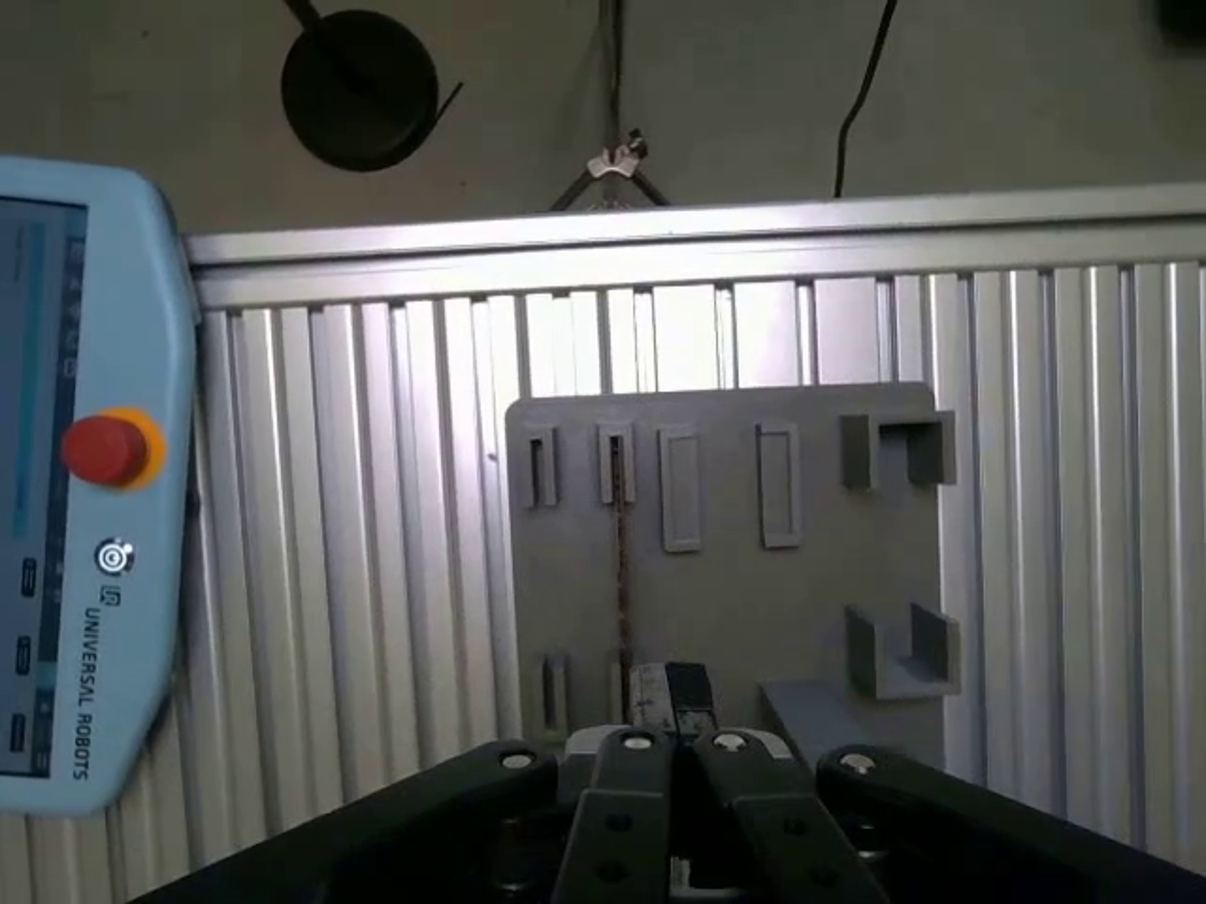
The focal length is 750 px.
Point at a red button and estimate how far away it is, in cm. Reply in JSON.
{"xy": [102, 451], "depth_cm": 30.9}
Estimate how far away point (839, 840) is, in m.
0.091
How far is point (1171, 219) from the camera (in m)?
0.361
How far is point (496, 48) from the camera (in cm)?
114.2
